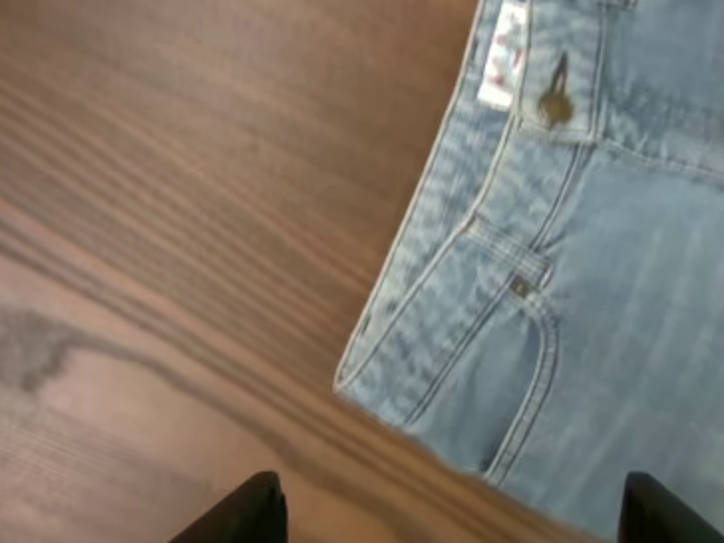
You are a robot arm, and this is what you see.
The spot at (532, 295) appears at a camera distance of 333 mm.
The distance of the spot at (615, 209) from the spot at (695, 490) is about 167 mm.
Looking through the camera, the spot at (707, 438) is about 337 mm away.
